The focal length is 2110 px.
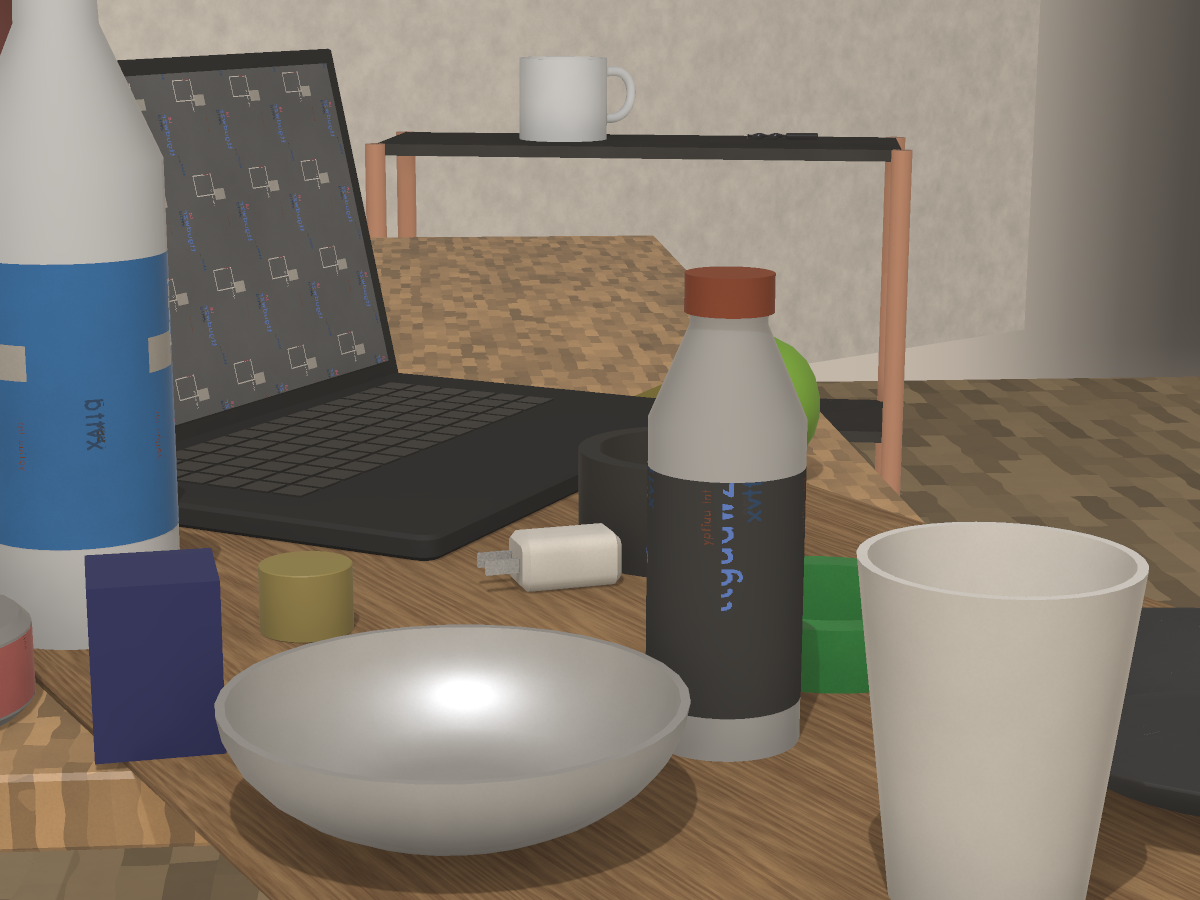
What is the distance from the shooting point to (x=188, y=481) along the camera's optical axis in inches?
40.65

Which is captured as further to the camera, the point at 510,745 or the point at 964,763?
the point at 510,745

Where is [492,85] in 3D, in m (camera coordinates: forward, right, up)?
(4.945, -0.252, 0.855)

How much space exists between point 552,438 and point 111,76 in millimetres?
397

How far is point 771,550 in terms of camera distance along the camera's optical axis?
2.268ft

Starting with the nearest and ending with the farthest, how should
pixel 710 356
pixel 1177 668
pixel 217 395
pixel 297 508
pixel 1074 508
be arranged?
pixel 710 356 < pixel 1177 668 < pixel 297 508 < pixel 217 395 < pixel 1074 508

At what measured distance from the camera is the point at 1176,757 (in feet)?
2.290

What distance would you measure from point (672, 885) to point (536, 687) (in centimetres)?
12.2

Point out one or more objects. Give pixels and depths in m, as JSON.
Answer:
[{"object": "block", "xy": [154, 654], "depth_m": 0.696}, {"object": "cup", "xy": [995, 702], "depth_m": 0.553}]

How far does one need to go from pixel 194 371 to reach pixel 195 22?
11.342 feet

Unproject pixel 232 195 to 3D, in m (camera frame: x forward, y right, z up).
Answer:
(1.190, -0.207, 0.144)

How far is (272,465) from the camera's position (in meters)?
1.066

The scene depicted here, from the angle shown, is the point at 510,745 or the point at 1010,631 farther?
the point at 510,745

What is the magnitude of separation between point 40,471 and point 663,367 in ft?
2.203

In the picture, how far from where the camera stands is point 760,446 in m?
0.681

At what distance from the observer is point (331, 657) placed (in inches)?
27.74

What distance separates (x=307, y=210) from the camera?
1253mm

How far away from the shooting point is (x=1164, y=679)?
2.519 ft
